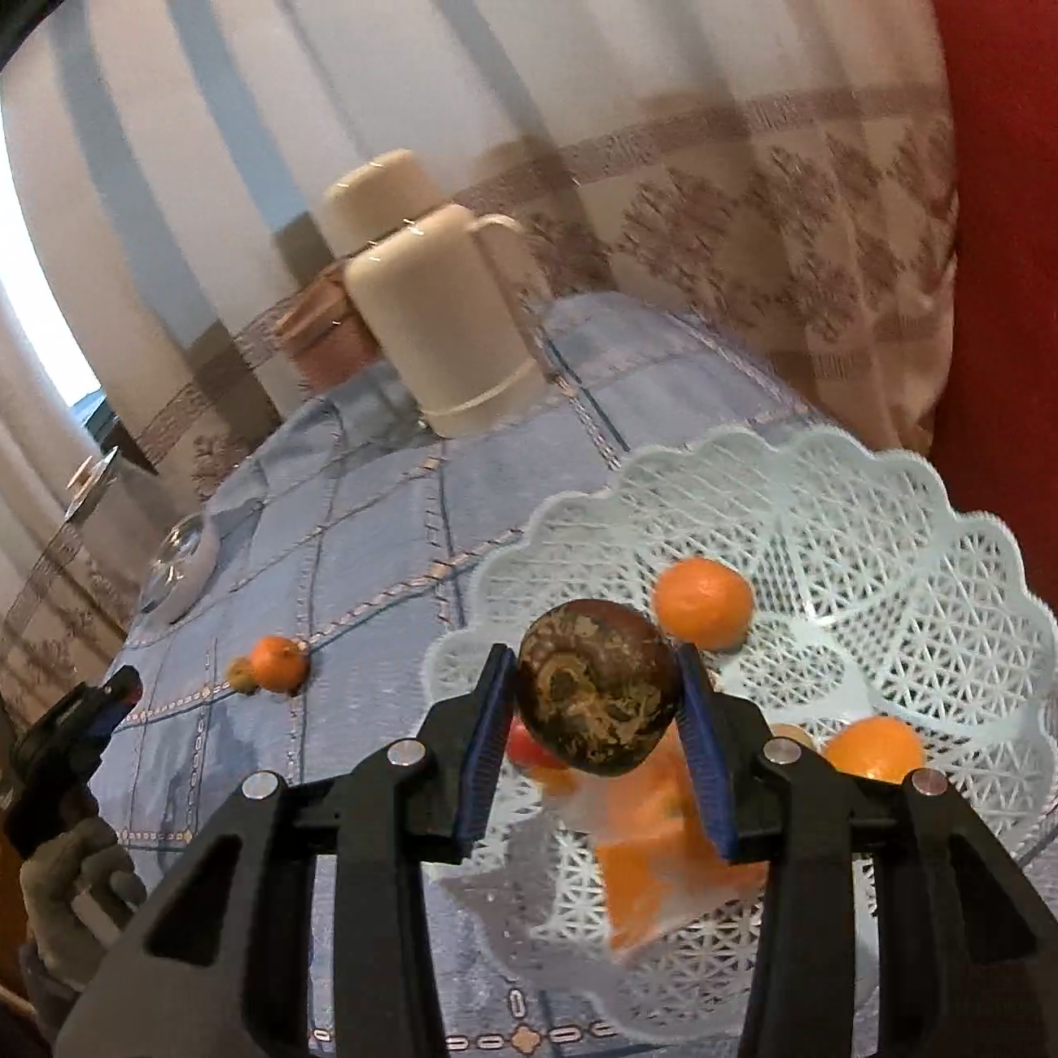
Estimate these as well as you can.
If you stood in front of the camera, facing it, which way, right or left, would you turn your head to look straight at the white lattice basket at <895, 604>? left
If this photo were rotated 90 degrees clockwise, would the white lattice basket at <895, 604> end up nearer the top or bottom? bottom
